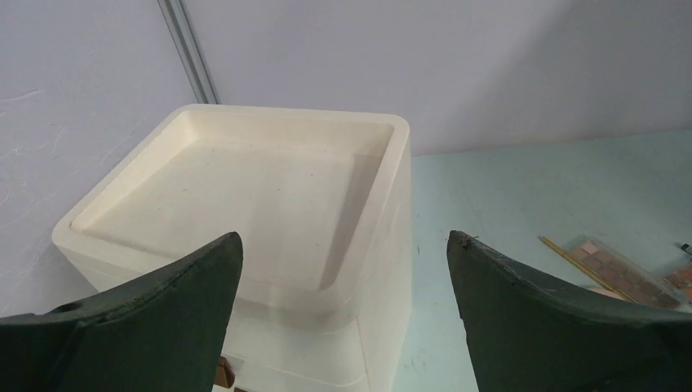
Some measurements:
### I need the distance from the fingertips to the cream drawer box at (x=245, y=180). Round it.
21 cm.

